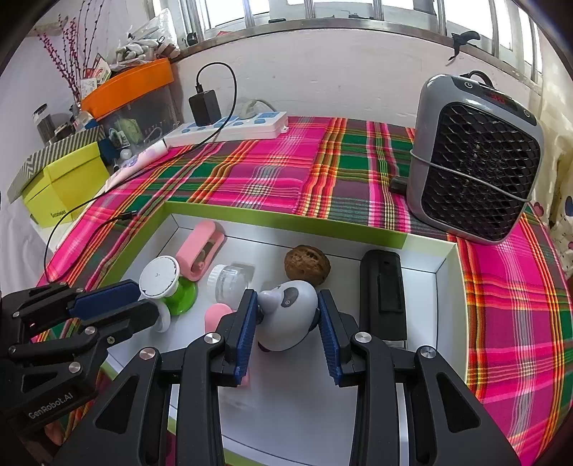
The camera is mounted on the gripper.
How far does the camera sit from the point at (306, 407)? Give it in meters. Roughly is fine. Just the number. 0.10
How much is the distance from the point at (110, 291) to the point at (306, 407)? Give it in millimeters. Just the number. 145
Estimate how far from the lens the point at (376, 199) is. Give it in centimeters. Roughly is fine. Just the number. 20
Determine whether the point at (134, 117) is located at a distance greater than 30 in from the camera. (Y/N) N.
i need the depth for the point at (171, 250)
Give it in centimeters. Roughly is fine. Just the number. 19
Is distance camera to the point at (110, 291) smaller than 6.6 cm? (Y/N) N.
